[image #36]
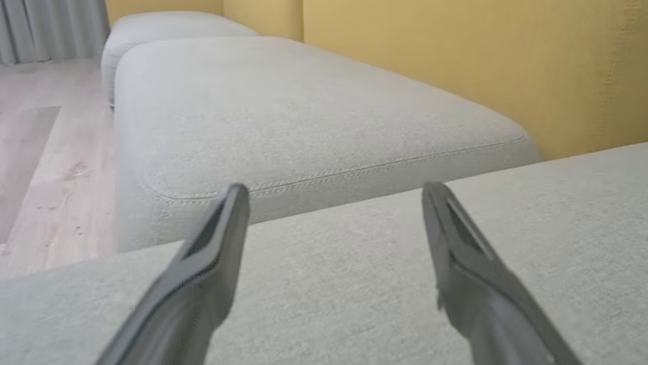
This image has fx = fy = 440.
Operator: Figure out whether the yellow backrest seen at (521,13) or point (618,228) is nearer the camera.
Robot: Looks like point (618,228).
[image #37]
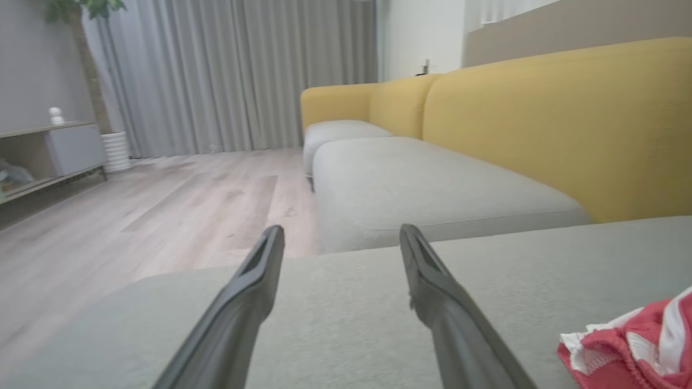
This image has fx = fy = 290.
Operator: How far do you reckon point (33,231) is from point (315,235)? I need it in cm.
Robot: Best guess: 156.3 centimetres.
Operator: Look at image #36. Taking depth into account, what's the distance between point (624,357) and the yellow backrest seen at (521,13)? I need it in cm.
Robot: 62.3 centimetres or so.
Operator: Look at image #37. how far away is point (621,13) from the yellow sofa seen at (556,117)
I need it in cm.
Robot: Estimated: 44.5 centimetres.
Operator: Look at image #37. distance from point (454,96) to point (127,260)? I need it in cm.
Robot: roughly 154.0 centimetres
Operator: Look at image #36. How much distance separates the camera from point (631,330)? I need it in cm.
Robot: It's about 19.4 centimetres away.
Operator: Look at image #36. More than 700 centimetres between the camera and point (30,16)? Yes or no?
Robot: No
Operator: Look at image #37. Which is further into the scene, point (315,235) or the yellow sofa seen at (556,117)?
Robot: Looks like point (315,235).
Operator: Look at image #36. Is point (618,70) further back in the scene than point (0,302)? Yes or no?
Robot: Yes
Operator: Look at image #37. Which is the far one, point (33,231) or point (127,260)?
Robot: My answer is point (33,231).
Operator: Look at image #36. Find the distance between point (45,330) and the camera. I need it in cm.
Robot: About 21.5 centimetres.
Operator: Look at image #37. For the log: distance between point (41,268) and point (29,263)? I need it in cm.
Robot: It comes to 10.9 centimetres.
